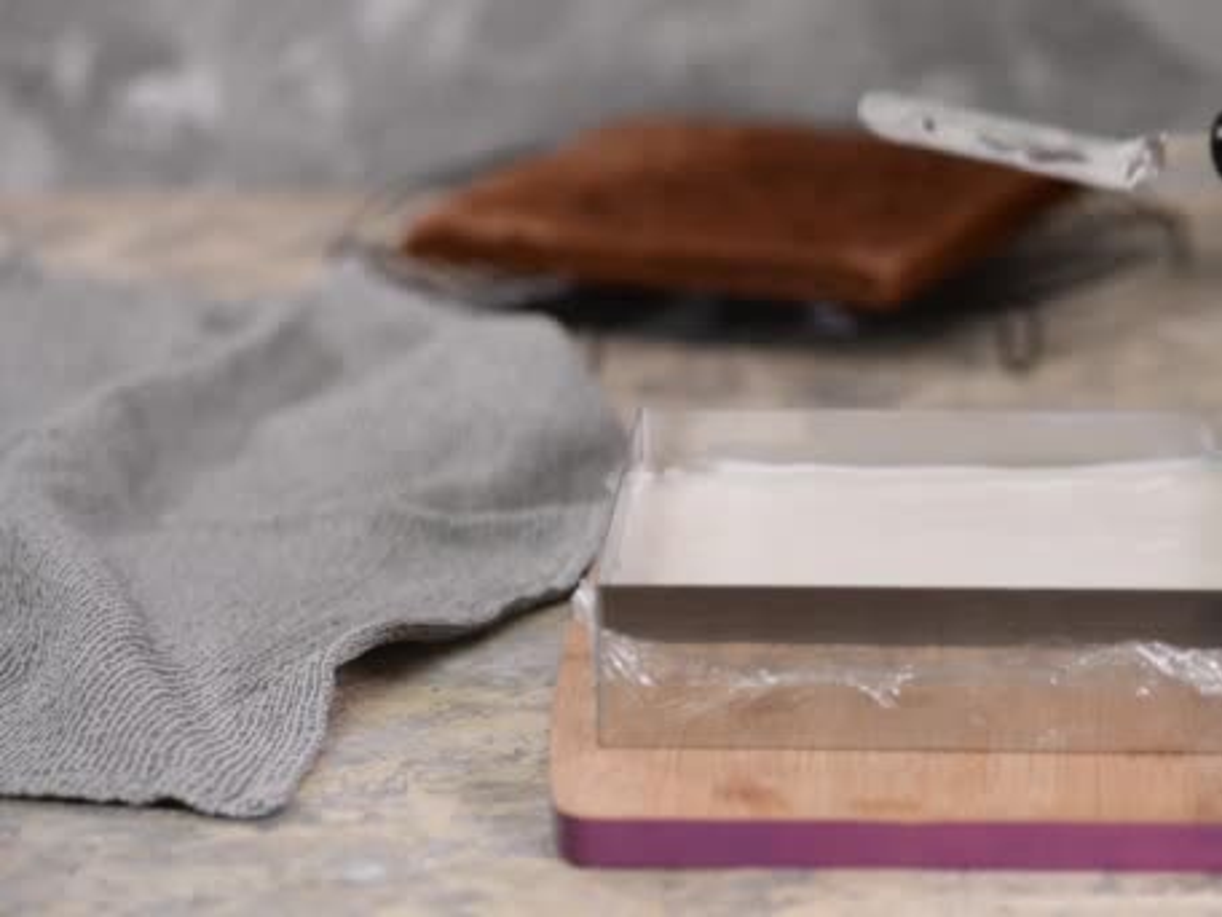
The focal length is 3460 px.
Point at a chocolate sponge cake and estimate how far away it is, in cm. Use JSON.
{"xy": [735, 213], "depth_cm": 142.8}
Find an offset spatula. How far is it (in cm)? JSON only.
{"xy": [1215, 151], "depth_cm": 110.6}
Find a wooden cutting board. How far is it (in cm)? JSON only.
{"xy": [925, 797], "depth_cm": 97.4}
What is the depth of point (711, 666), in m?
0.989
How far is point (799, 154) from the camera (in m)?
1.508
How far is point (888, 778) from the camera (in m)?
0.980
